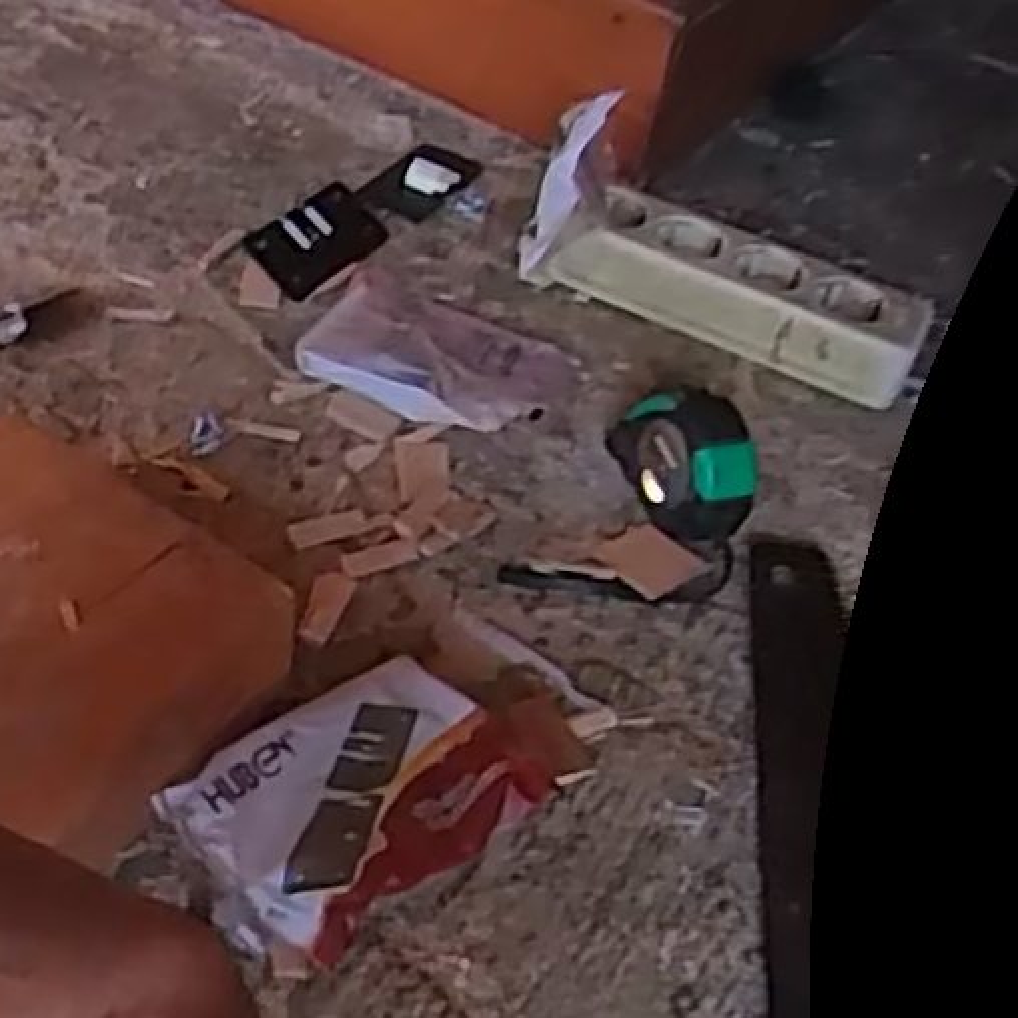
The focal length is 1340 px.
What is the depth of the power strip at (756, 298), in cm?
72.2
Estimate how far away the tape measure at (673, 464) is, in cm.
62.8
